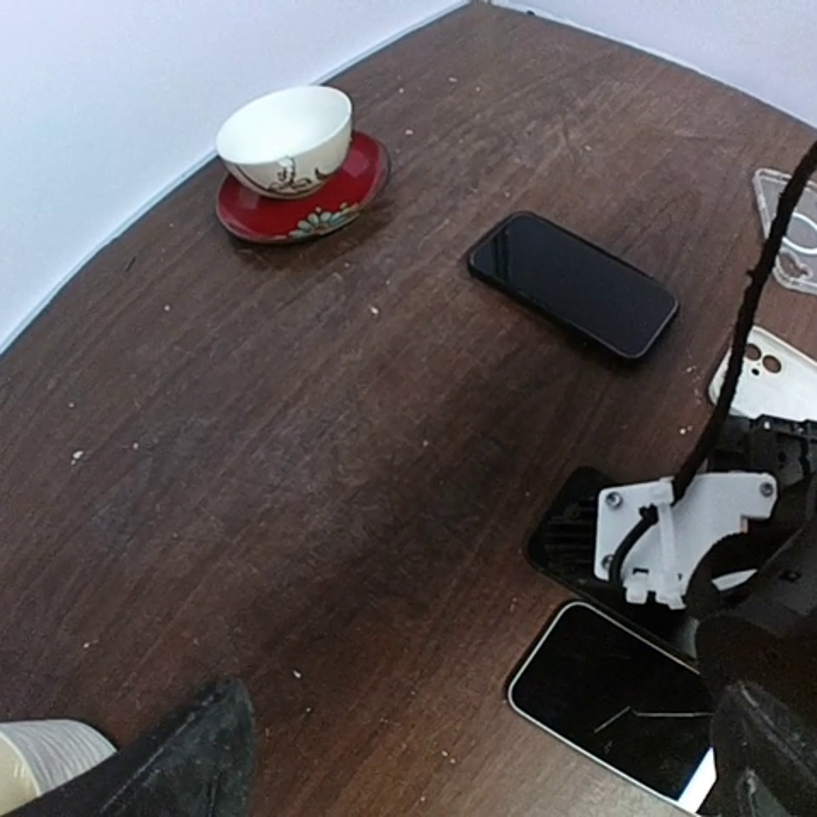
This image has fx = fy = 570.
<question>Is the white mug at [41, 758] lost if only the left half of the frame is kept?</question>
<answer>No</answer>
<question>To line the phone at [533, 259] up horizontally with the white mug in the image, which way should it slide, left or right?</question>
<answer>Left</answer>
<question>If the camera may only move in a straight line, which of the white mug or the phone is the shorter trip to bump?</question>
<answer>The white mug</answer>
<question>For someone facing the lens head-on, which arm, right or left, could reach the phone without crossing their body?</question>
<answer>Left</answer>
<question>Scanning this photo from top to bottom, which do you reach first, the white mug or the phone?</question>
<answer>The phone</answer>
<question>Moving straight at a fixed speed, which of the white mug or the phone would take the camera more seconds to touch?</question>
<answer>The phone</answer>
